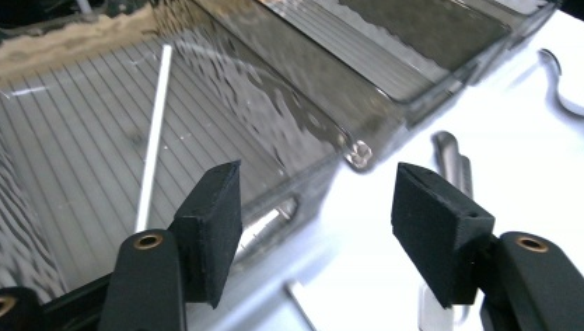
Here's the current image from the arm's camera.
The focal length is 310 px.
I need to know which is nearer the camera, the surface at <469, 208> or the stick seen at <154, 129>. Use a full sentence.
Of the surface at <469, 208> and the stick seen at <154, 129>, nearest the camera position is the surface at <469, 208>.
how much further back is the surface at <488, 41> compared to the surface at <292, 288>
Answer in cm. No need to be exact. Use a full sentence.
Compared with the surface at <292, 288>, the surface at <488, 41> is farther from the lens by 8 centimeters.
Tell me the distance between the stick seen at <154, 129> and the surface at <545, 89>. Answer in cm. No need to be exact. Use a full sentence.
The vector from the stick seen at <154, 129> to the surface at <545, 89> has a length of 40 centimeters.
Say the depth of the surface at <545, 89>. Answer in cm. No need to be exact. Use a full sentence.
The z-distance from the camera to the surface at <545, 89> is 33 centimeters.
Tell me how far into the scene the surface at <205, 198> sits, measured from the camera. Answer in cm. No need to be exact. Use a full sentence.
The surface at <205, 198> has a depth from the camera of 8 centimeters.
